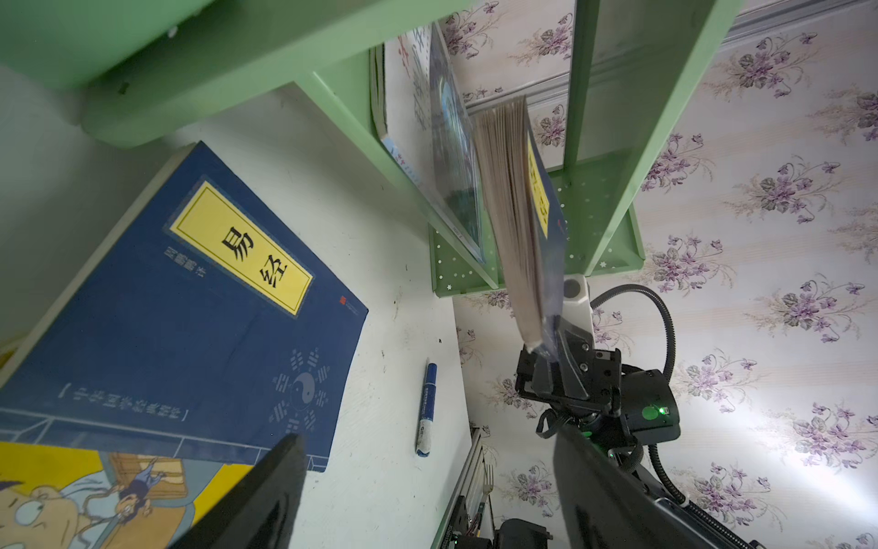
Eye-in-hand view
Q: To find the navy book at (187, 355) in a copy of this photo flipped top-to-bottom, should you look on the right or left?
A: left
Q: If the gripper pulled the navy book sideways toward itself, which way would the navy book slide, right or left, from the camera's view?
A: right
